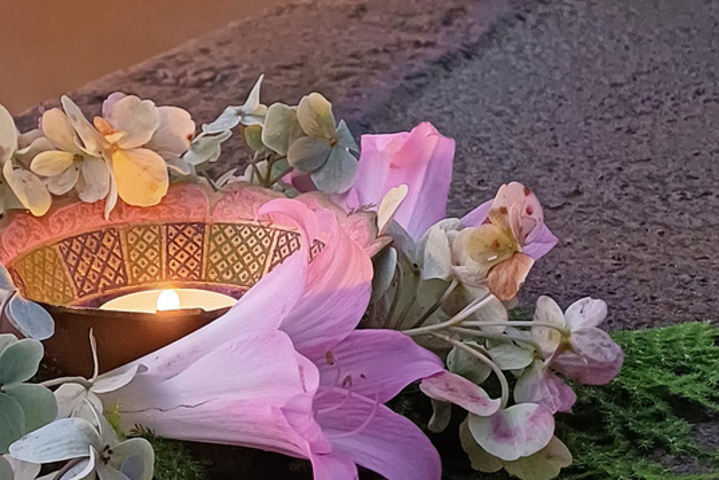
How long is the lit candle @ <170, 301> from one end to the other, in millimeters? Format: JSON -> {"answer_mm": 42}
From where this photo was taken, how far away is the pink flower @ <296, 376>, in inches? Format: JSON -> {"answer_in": 15.8}
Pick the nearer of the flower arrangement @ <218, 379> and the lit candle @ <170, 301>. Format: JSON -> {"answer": "flower arrangement"}
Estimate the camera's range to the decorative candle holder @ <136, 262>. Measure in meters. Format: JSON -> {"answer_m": 0.527}
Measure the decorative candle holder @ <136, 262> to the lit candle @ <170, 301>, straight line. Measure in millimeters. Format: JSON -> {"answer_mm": 32}
